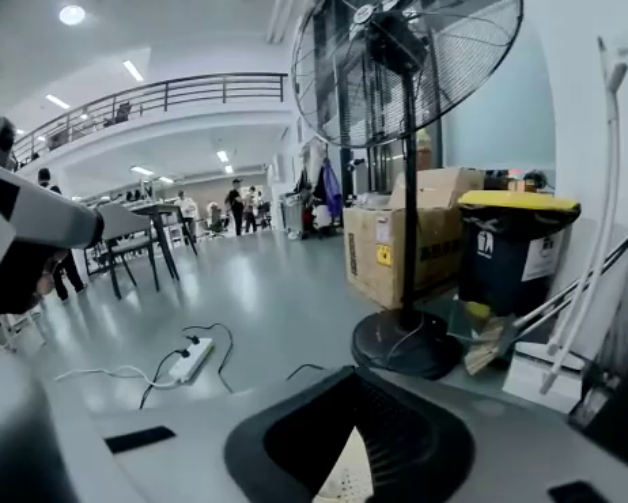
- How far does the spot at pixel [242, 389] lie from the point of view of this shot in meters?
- The depth is 0.59 m.
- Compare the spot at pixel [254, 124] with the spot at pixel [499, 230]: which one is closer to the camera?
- It looks like the spot at pixel [499, 230] is nearer.
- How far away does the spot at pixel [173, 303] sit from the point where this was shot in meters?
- Close to 1.34 m.
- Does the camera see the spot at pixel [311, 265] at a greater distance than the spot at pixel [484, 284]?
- Yes.
